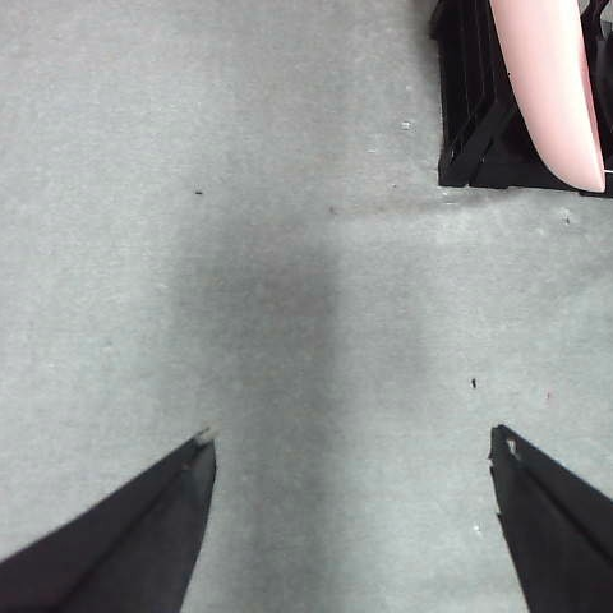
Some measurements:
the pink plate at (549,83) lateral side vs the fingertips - right
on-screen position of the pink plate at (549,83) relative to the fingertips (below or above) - above
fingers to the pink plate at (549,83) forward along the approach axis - 13.0 centimeters
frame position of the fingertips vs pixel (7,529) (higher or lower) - higher
